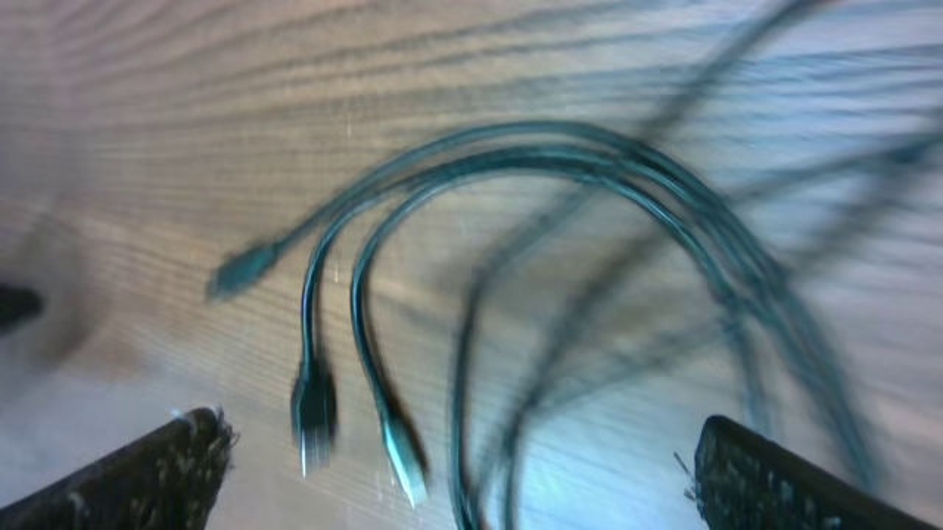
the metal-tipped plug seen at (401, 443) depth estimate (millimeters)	175
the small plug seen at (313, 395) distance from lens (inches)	7
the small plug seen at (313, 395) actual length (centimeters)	4
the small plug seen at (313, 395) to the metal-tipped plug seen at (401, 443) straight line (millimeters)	41
